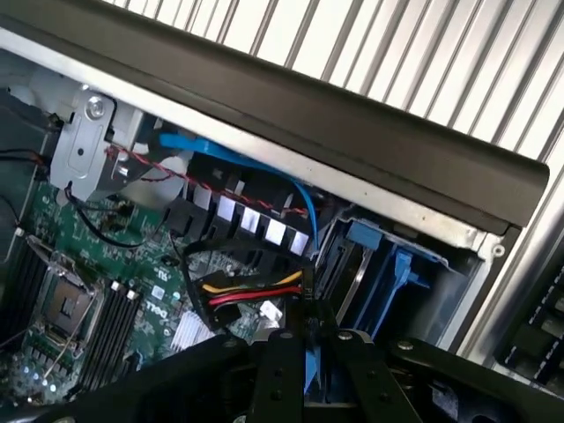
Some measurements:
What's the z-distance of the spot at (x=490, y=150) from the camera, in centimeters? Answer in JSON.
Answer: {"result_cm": 15.5}
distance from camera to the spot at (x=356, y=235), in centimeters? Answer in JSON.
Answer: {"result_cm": 17.3}
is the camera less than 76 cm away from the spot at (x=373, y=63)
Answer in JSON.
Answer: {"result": true}
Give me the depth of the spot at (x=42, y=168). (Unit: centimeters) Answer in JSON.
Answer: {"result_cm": 35.6}
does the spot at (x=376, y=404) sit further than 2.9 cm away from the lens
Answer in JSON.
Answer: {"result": true}
